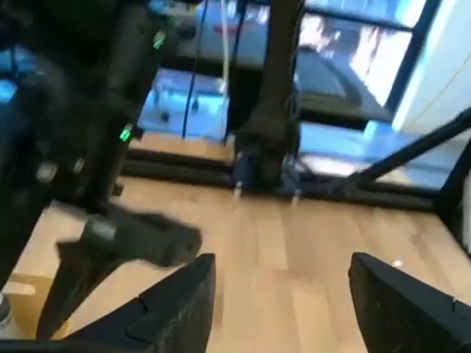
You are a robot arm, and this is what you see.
> How far should the end effector advance along its axis to be level with the yellow bin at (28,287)?
Approximately 20.2 centimetres.
> Do you need to move left to be aligned with the yellow bin? (yes/no)
Yes.
